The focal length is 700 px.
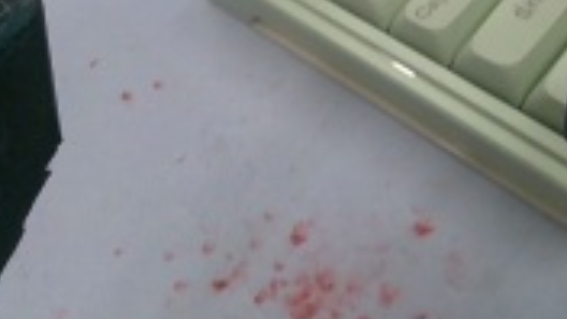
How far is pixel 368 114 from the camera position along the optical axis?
191 millimetres

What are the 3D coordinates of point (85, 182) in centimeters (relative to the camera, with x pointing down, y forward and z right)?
(0.7, 22.1, -6.2)

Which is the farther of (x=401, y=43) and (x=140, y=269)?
(x=140, y=269)

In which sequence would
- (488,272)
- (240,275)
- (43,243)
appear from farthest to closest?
(43,243) > (240,275) > (488,272)

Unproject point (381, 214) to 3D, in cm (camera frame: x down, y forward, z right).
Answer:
(1.3, 17.8, 2.4)

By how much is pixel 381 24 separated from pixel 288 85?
0.045 m

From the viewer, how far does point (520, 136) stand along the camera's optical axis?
5.84 inches

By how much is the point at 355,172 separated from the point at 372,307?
0.035 m

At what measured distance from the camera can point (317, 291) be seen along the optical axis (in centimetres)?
17.6

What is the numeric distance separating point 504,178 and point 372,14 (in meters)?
0.050

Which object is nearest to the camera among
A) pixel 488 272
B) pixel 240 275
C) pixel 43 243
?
pixel 488 272

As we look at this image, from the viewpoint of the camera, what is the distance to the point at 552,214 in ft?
0.515

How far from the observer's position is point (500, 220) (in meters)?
0.165

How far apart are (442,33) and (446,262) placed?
5.3cm

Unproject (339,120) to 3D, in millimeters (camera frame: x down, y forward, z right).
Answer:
(-11, 194, 16)

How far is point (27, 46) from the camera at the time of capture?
0.093 m

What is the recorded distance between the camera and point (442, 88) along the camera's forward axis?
0.158m

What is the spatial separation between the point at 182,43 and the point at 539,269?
13.2cm

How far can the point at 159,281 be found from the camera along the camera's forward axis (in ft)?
0.641

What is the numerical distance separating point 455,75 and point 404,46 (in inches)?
0.58

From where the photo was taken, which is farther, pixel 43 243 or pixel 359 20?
pixel 43 243

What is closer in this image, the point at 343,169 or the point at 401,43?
the point at 401,43

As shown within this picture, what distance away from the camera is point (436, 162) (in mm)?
177
